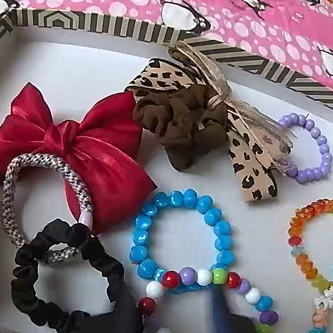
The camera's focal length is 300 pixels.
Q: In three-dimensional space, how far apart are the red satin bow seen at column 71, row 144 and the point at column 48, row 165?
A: about 20 mm
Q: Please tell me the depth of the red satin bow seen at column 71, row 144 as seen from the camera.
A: about 166 mm
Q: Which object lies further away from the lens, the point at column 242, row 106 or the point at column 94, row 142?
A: the point at column 242, row 106
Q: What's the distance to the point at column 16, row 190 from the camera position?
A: about 161 mm
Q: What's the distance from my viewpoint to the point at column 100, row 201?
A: about 154 mm
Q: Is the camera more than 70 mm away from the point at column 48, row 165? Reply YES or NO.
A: YES
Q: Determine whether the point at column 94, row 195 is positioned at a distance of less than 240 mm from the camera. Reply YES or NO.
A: YES
